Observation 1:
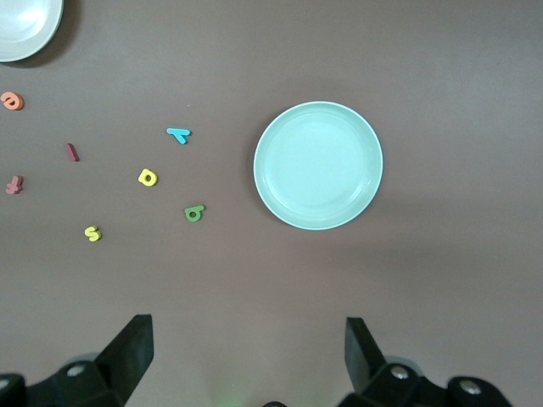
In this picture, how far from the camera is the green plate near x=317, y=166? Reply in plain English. Depth: 52.5cm.
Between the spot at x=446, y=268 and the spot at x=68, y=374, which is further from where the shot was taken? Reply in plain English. The farther one is the spot at x=446, y=268.
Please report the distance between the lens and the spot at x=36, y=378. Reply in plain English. That's 63.0cm.
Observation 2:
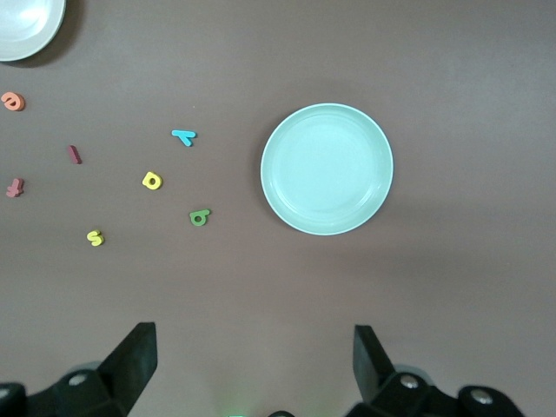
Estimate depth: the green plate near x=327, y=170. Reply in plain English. About 52.4cm from the camera.
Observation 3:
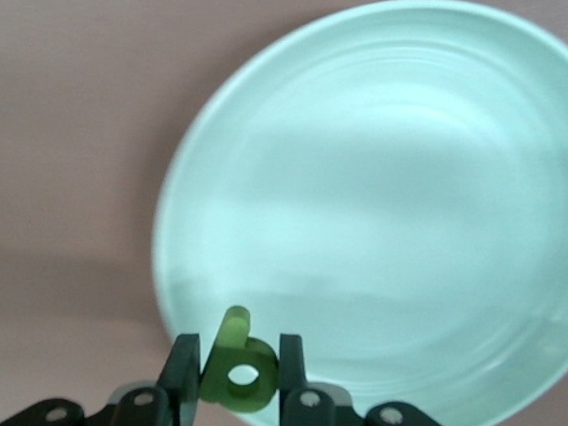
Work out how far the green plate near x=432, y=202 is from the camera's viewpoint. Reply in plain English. Around 21.4cm.
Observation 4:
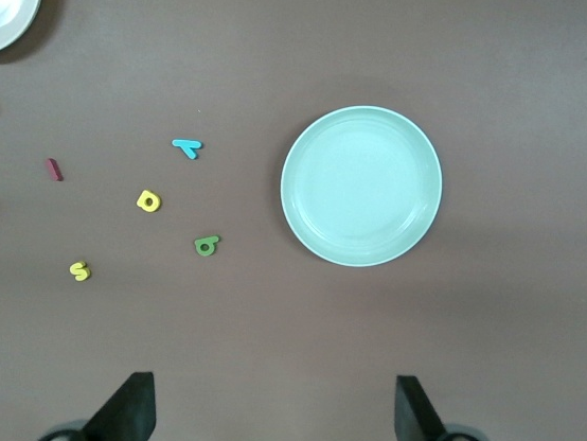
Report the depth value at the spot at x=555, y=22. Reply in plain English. Maybe 48.0cm.
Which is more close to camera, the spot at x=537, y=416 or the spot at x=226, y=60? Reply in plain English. It's the spot at x=226, y=60.
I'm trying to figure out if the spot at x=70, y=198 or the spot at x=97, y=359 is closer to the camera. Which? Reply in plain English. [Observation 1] The spot at x=97, y=359 is closer to the camera.
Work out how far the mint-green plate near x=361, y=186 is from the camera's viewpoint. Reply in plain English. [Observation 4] It's 52.4cm away.
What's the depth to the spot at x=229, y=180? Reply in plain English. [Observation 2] 53.2cm.
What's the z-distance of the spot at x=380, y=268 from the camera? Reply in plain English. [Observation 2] I'd say 57.1cm.
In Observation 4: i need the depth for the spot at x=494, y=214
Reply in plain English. 53.2cm or so.
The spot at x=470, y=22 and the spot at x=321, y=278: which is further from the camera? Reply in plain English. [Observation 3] The spot at x=321, y=278.
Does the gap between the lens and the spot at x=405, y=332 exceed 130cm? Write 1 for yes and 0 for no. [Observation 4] 0
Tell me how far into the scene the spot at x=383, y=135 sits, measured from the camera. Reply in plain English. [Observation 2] The camera is 48.8cm from the spot at x=383, y=135.
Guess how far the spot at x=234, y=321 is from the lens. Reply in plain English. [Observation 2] I'd say 59.6cm.
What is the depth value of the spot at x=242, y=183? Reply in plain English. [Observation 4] The camera is 53.2cm from the spot at x=242, y=183.
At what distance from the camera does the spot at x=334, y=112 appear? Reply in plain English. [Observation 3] Around 19.5cm.
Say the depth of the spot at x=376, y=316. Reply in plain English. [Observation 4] That's 56.8cm.
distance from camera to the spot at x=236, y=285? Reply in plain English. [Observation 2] 57.8cm from the camera.
